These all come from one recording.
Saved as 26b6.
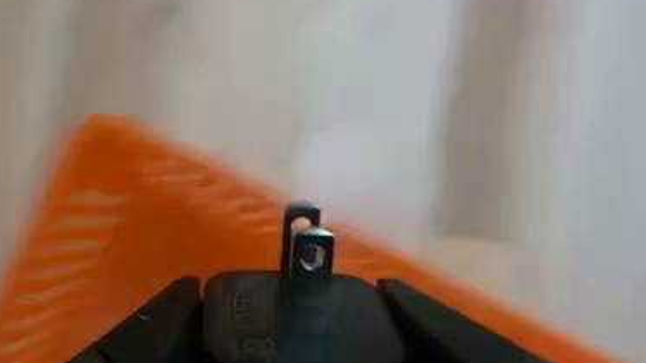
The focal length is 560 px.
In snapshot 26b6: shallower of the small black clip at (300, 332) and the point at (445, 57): the small black clip at (300, 332)
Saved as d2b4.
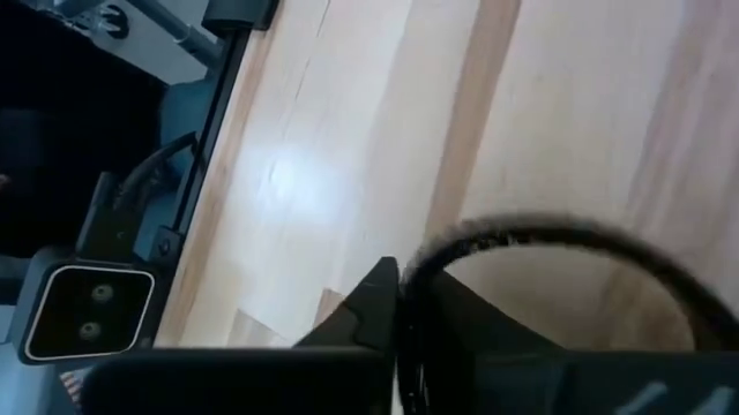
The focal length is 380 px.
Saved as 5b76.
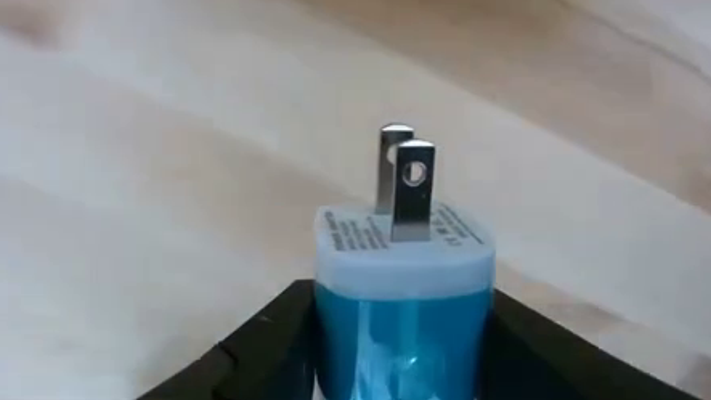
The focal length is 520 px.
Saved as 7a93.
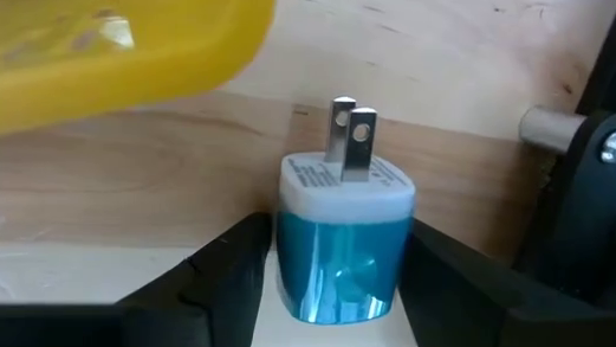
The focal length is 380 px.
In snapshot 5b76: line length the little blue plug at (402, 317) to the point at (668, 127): 0.13 metres
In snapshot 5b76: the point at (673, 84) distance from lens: 0.16 metres
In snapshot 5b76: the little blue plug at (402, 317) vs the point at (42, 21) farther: the point at (42, 21)
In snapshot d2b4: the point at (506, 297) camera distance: 0.11 metres
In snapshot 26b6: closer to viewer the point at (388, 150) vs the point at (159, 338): the point at (159, 338)
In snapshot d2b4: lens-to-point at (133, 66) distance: 0.63 metres
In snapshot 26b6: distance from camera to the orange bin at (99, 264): 0.17 metres
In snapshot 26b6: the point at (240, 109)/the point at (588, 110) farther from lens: the point at (588, 110)
